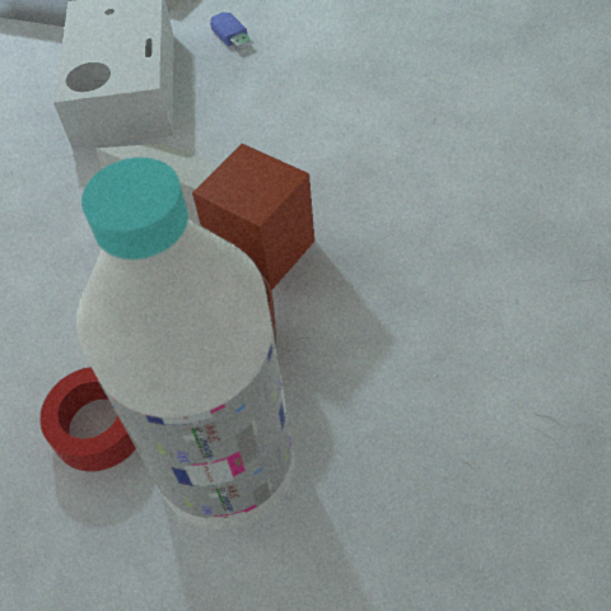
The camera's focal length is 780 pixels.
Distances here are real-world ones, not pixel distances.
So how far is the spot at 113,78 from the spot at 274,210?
~0.177 m

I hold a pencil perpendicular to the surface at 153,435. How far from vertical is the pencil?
~90 degrees

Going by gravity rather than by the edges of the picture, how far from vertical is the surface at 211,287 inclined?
~29 degrees

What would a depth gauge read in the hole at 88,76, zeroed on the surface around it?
~0.015 m

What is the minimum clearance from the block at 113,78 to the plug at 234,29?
~0.029 m

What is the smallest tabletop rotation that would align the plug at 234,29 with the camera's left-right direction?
~58 degrees

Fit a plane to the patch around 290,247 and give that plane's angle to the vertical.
~0 degrees

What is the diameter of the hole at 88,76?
~0.030 m

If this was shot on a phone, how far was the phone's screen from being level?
~35 degrees

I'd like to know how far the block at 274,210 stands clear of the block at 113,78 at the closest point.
~0.092 m

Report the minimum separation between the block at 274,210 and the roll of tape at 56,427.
~0.093 m

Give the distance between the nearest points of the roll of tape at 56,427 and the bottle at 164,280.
~0.011 m

